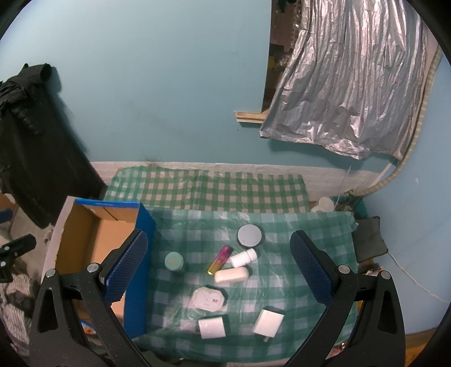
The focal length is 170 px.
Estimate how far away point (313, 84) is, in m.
0.487
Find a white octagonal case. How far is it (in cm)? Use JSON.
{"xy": [209, 299], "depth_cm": 30.4}
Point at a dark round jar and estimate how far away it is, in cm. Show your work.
Location: (249, 235)
Endpoints: (244, 224), (254, 246)
Size in pixels = sqrt((254 - 244)**2 + (246 - 224)**2) = 24 px
Real size ~ 5.7 cm
Depth = focal length * real size / size in pixels = 170 * 5.7 / 24 = 40.4 cm
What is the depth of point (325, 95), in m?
0.511
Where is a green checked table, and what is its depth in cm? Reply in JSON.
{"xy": [209, 195], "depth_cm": 86.4}
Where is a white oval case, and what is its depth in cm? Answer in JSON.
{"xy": [231, 275], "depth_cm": 32.5}
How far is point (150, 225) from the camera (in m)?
0.392
